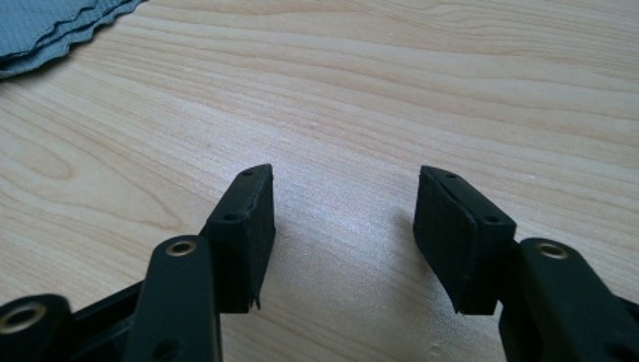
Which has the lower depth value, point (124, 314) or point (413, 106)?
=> point (124, 314)
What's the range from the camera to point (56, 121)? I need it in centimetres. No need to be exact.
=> 13 cm
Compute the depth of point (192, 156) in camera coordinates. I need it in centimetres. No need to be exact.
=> 12 cm
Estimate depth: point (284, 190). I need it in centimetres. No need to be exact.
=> 12 cm
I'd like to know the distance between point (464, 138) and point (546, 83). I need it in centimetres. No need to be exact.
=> 5 cm
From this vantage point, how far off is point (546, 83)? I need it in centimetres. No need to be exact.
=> 14 cm
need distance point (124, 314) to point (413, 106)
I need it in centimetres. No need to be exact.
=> 12 cm
